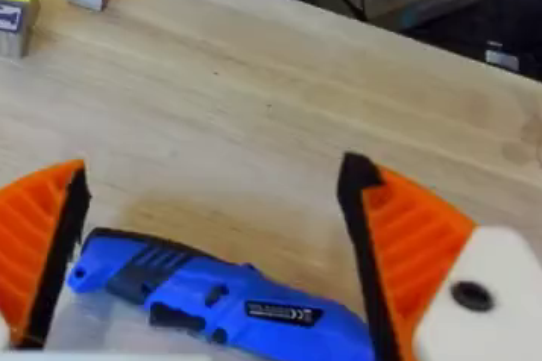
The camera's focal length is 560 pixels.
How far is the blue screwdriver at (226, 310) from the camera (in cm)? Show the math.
Real span ≈ 4.9 cm
Endpoints: (216, 342), (241, 265)
Span in the image = √((241 - 216)² + (342 - 265)²) = 81 px
Depth = focal length × real span / span in the image = 560 × 4.9 / 81 = 33.9 cm
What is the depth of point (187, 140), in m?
0.429
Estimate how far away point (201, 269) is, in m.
0.340
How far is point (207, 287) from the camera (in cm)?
33.4
